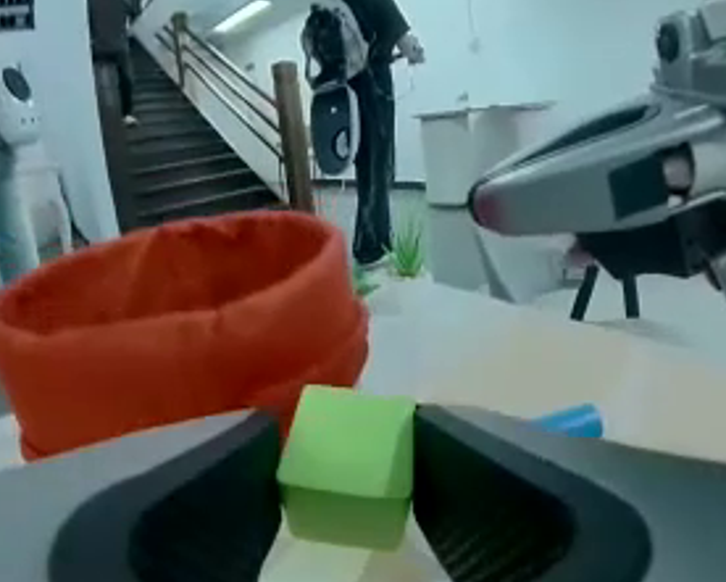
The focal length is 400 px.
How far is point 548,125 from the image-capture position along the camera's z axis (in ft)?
8.215

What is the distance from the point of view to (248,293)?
0.272 m

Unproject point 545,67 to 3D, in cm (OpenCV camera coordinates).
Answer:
(140.0, -161.7, 253.6)

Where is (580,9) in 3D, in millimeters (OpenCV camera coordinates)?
(1583, -1912, 2187)

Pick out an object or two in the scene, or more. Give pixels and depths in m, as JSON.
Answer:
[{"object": "container", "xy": [180, 330], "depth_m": 0.112}, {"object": "green block", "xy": [351, 451], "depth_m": 0.100}]

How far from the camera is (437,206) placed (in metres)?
3.329

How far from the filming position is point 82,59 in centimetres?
176.6

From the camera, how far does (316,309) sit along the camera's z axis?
144 millimetres

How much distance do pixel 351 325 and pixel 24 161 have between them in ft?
8.716

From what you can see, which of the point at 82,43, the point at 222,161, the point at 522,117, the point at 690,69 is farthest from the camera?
the point at 222,161

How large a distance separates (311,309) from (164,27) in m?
5.502

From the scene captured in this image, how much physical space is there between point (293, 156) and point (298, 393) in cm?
299.2

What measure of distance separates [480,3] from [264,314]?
3.502 metres

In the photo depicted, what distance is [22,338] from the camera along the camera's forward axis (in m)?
0.108

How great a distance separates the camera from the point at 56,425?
115 millimetres

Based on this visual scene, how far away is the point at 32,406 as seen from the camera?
115 mm

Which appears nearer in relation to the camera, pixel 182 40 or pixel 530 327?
pixel 530 327

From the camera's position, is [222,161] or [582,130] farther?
[222,161]
